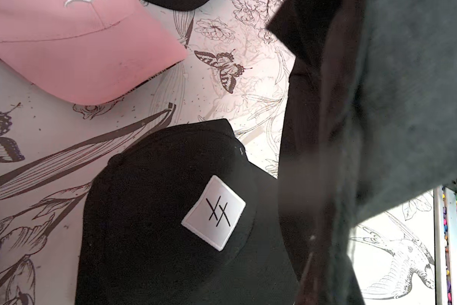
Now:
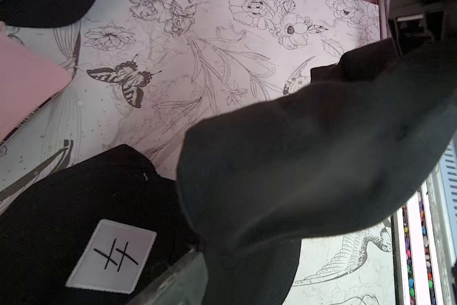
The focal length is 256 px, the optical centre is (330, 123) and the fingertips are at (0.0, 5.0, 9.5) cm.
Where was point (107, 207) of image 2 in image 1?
[216, 166]
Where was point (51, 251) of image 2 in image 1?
[175, 189]
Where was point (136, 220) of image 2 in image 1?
[234, 186]
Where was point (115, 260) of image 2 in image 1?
[217, 215]
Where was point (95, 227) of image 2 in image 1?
[209, 179]
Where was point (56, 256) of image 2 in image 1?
[177, 194]
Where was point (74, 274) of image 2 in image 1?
[189, 215]
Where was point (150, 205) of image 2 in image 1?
[243, 177]
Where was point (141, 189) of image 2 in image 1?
[238, 160]
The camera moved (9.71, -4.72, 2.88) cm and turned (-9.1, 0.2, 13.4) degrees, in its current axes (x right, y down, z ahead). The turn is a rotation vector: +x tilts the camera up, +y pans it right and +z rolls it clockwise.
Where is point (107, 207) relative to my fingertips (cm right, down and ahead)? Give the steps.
Same point in image 1: (216, 166)
Lens distortion: small
With the camera's turn undone = (216, 166) rotated by (9.1, -0.2, -13.4) degrees = (226, 150)
Disparity in x = 226 - 107 = 119 px
Pixels from centre = 226 - 330 = -104 px
Depth = (focal length * move right - pixels from centre * move ahead) / disparity = (256 * 9.71 - (-104) * 2.88) / 119 = (2485.76 - (-299.52)) / 119 = 2785.28 / 119 = 23.4 cm
Right of the camera ~ -20.4 cm
Down from the camera ~ 7.2 cm
Offset = (right, down, depth) - fingertips = (-20.4, 7.2, 23.4) - (0.0, 5.0, 9.5) = (-20.4, 2.2, 13.9) cm
Would the fingertips close on that exact spot? no
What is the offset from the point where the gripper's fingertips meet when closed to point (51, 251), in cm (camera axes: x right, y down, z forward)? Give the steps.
Same point in image 1: (175, 189)
Lens distortion: small
With the camera's turn undone = (175, 189) rotated by (9.1, -0.2, -13.4) degrees = (194, 180)
Disparity in x = 194 - 51 = 143 px
Pixels from centre = 194 - 330 = -136 px
Depth = (focal length * move right - pixels from centre * move ahead) / disparity = (256 * 9.71 - (-136) * 2.88) / 143 = (2485.76 - (-391.68)) / 143 = 2877.44 / 143 = 20.1 cm
Right of the camera ~ -22.0 cm
Down from the camera ~ 9.5 cm
Offset = (right, down, depth) - fingertips = (-22.0, 9.5, 20.1) - (0.0, 5.0, 9.5) = (-22.0, 4.5, 10.6) cm
Would the fingertips close on that exact spot? no
